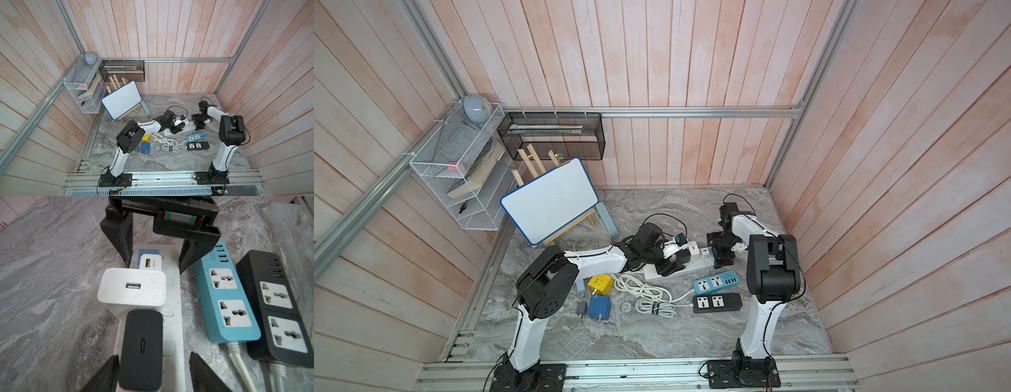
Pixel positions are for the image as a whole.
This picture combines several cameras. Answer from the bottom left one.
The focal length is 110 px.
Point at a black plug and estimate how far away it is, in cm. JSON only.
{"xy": [142, 348], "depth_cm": 7.2}
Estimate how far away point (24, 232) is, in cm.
25.0
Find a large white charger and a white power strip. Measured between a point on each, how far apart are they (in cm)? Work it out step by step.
Large white charger: at (132, 287), depth: about 8.6 cm
White power strip: at (172, 331), depth: about 12.7 cm
Gap across the image: about 5.9 cm
Depth gap = 12.7 - 8.6 = 4.1 cm
Straight-line distance = sqrt(gap across the image^2 + depth gap^2) = sqrt(5.9^2 + 4.1^2) = 7.2 cm
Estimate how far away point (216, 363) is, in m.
0.143
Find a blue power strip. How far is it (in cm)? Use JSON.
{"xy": [226, 297], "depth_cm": 14.7}
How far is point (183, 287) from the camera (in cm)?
19.0
